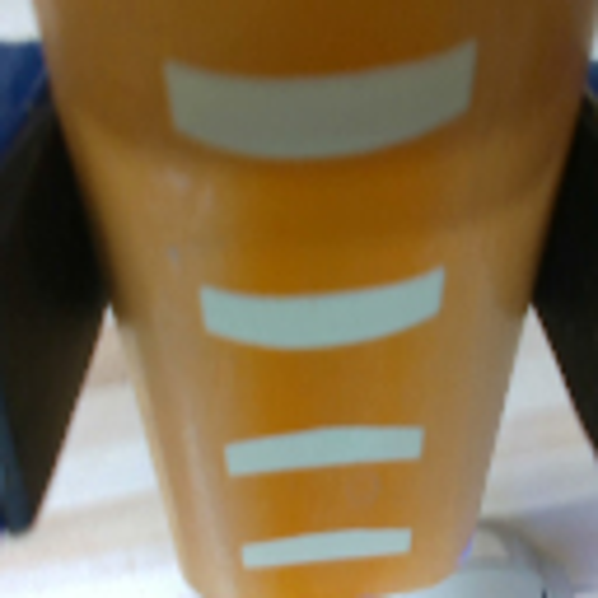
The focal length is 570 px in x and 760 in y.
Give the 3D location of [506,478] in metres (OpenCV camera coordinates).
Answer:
(0.137, 0.090, 0.385)

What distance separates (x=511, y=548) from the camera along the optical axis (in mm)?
416

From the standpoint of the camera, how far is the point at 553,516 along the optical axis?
1.345ft

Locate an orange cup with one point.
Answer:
(315, 306)

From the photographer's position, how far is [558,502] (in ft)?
1.319

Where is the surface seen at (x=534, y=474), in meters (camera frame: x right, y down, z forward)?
(0.155, 0.087, 0.384)

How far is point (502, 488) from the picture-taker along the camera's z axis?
0.390 metres

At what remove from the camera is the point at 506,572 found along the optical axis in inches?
15.92

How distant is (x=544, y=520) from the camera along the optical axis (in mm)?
412

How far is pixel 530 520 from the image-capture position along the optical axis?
411 mm

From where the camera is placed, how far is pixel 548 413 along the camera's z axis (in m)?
0.354

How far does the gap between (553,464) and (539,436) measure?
0.028 metres
